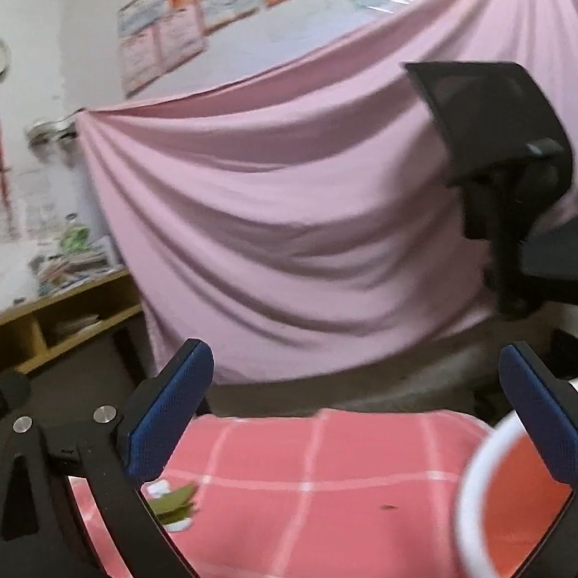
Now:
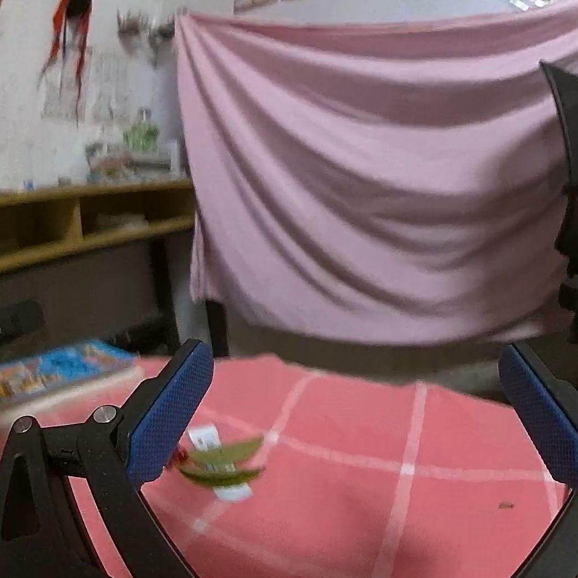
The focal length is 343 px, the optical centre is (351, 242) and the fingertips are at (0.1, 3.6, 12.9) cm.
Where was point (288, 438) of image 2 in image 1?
[216, 478]
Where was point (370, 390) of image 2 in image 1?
[278, 427]
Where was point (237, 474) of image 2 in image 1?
[181, 511]
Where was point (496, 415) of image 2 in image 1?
[390, 427]
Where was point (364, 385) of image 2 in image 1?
[275, 424]
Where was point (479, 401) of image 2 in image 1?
[374, 418]
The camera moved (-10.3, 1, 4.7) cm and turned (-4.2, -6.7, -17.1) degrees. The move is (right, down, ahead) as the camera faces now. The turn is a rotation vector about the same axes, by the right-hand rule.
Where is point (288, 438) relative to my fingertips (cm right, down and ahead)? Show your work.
Same point in image 1: (216, 478)
Lens distortion: too large to triangulate
Depth: about 22.5 cm
Right of the camera: about -4.8 cm
Down from the camera: about 14.8 cm
From the fingertips = (right, down, depth) - fingertips = (-4.8, 14.8, 22.5) - (0.1, 3.6, 12.9) = (-4.9, 11.2, 9.6) cm
Between the fingers? no
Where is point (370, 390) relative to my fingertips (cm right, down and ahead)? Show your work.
Same point in image 1: (278, 427)
Lens distortion: too large to triangulate
Depth: about 28.4 cm
Right of the camera: about 1.6 cm
Down from the camera: about 13.2 cm
From the fingertips = (right, down, depth) - fingertips = (1.6, 13.2, 28.4) - (0.1, 3.6, 12.9) = (1.5, 9.6, 15.5) cm
Between the fingers? no
